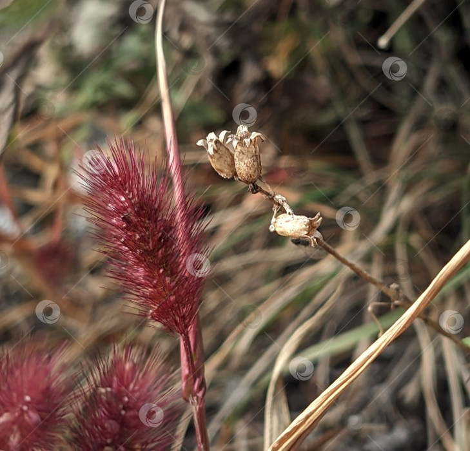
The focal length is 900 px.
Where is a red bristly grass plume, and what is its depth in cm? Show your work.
Pixel: (153, 253)
Edges: (114, 142), (207, 446)
Size in the image = √((207 - 114)² + (446 - 142)²) = 318 px
True size ≈ 5.8 cm
Distance from the camera = focal length · true size / size in the image = 900 · 5.8 / 318 = 16.4 cm
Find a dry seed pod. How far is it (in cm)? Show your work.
Pixel: (247, 154)
Edges: (244, 125), (249, 183)
Size in the image = √((249 - 244)² + (183 - 125)²) = 58 px
True size ≈ 1.1 cm
Distance from the camera = focal length · true size / size in the image = 900 · 1.1 / 58 = 17.1 cm
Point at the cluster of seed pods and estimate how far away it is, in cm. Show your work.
Pixel: (249, 172)
Edges: (213, 131), (314, 245)
Size in the image = √((314 - 213)² + (245 - 131)²) = 152 px
True size ≈ 2.8 cm
Distance from the camera = focal length · true size / size in the image = 900 · 2.8 / 152 = 16.6 cm
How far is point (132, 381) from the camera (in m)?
0.167
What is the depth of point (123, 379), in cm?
16.5
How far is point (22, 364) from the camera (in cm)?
17.2
